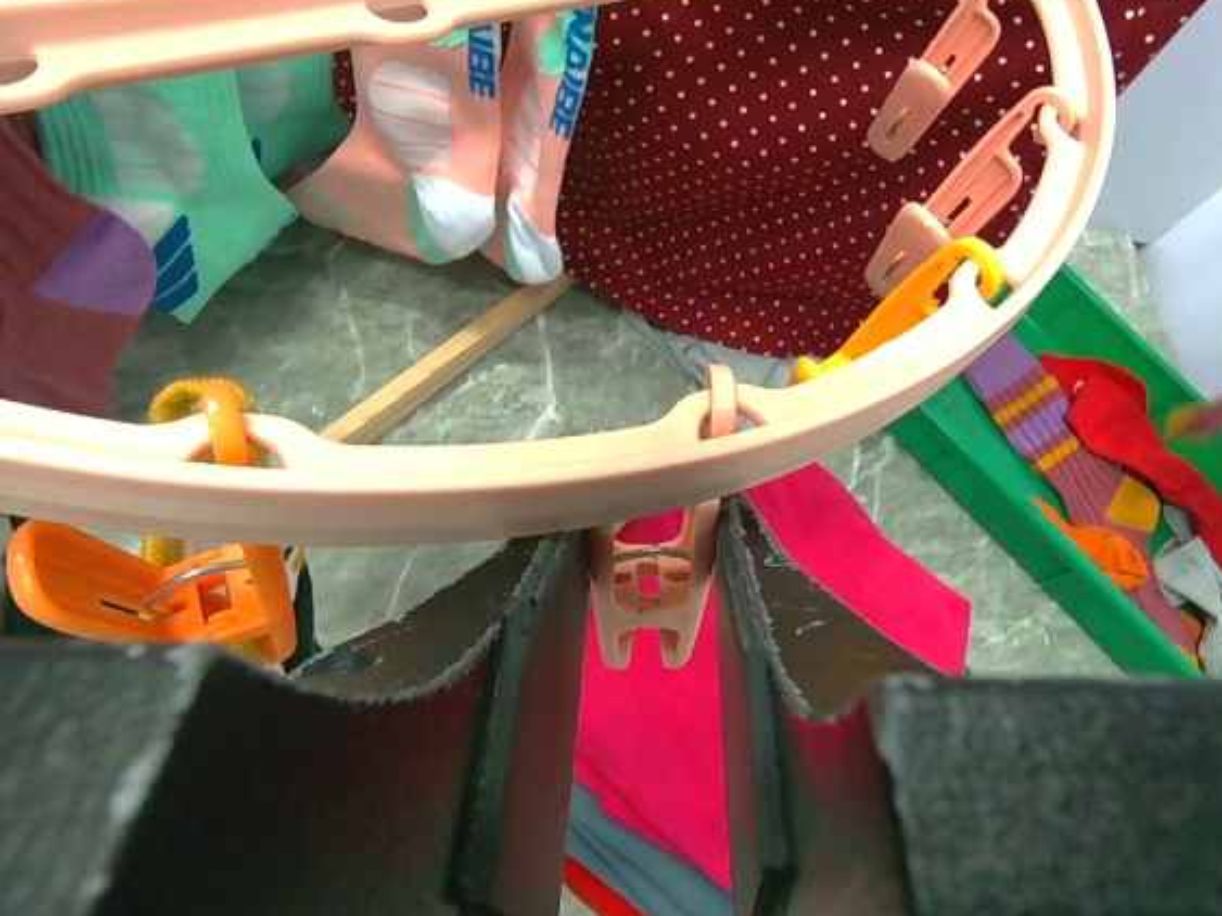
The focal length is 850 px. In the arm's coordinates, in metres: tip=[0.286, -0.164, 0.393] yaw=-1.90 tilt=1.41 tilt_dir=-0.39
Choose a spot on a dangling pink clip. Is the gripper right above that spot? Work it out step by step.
Dangling pink clip: at (650, 615)
Where the gripper would land: (657, 507)
Error right in the image ≈ 0.003 m
Error up in the image ≈ -0.015 m
Image right, in the arm's axes = (cos(yaw), sin(yaw)) = (cos(-1.90), sin(-1.90)) = (-0.323, -0.946)
Image up, in the arm's axes = (-sin(yaw), cos(yaw)) = (0.946, -0.323)
Move = error right × image right + error up × image up = 0.003 × (-0.323, -0.946) + (-0.015) × (0.946, -0.323) = (-0.015, 0.002) m
New position = tip + move = (0.286, -0.164) + (-0.015, 0.002) = (0.271, -0.162) m
Distance to move = √((-0.015)² + 0.002²) = 0.015 m
Lined up (within 0.02 m)? 0.015 < 0.02, so yes
